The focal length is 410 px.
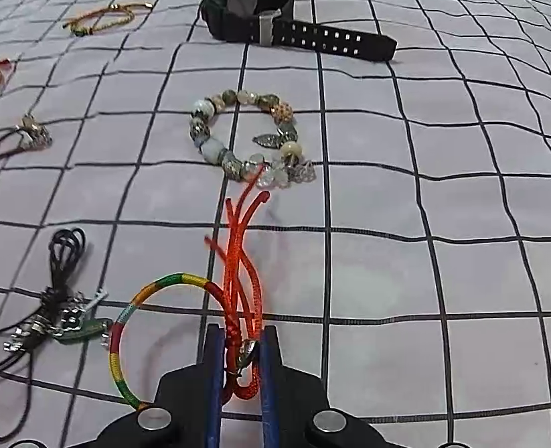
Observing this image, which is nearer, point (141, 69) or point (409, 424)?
point (409, 424)

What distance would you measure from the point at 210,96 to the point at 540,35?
11.76 inches

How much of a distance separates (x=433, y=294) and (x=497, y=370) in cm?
4.1

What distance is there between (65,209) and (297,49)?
17.6 centimetres

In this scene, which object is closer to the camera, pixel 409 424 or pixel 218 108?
pixel 409 424

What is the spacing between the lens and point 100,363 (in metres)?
0.141

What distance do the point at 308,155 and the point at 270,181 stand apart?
0.026 m

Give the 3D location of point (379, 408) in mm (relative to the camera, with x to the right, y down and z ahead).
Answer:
(38, 64, 132)

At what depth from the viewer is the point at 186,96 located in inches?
9.00

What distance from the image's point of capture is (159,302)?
157 millimetres

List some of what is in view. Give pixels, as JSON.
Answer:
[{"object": "beaded bracelet", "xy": [250, 138]}, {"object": "black cord necklace", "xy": [49, 325]}, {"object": "black watch", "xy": [263, 11]}, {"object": "rainbow cord bracelet", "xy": [163, 292]}]

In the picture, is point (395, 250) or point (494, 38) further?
point (494, 38)

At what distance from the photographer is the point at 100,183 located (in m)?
0.194

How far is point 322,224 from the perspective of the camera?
0.176 m

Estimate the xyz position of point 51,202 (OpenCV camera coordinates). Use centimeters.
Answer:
(-11.4, -1.2, 18.8)

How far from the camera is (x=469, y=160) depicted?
197 mm

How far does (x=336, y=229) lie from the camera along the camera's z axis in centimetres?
17.4

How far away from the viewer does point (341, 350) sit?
0.476 feet
